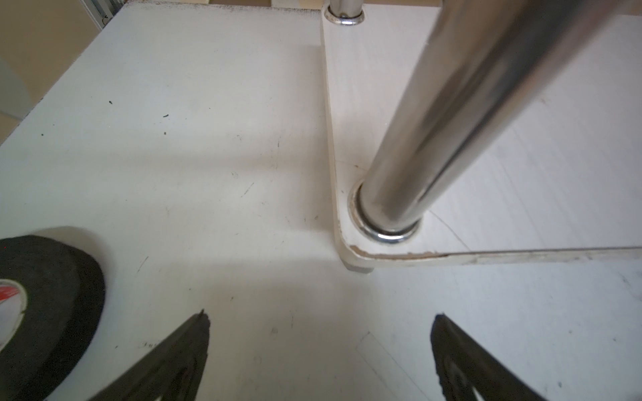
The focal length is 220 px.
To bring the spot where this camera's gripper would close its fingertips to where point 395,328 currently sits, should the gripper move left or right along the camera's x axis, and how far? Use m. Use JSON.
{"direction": "right", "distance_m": 0.044}

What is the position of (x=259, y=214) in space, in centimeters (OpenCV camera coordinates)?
(-4.4, 1.0, 16.3)

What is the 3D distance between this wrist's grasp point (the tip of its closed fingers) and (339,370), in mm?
45

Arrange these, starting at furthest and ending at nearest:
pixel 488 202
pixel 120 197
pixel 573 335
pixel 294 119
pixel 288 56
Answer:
pixel 288 56, pixel 294 119, pixel 120 197, pixel 573 335, pixel 488 202

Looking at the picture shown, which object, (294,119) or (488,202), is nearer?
(488,202)

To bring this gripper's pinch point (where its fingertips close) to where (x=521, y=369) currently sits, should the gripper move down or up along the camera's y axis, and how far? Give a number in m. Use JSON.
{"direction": "down", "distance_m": 0.039}

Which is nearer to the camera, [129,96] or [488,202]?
[488,202]

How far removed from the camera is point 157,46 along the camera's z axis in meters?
0.260

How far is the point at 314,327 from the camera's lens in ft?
0.426

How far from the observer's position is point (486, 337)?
132mm

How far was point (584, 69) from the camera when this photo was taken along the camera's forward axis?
6.12 inches

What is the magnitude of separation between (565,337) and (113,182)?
1.046 feet

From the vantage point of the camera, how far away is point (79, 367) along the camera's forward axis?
4.58 inches

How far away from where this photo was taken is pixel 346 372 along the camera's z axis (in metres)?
0.120

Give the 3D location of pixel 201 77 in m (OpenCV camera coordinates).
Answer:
(-0.125, -0.121, 0.237)

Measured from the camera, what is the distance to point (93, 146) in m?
0.186

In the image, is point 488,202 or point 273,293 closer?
point 488,202

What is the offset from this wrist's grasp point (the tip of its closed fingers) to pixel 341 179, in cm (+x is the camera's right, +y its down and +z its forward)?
(1.0, -5.9, 0.5)

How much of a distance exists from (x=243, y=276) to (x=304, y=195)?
6.8 cm

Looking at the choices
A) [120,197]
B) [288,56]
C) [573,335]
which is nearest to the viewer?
[573,335]

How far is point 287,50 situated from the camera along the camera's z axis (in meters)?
0.268

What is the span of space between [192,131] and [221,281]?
131 mm

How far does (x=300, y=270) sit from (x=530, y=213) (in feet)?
0.396

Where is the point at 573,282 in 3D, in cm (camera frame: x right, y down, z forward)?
(17.0, 5.2, 15.0)

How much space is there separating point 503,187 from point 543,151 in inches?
1.51

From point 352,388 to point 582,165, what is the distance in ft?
0.520

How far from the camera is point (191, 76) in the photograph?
23.6cm
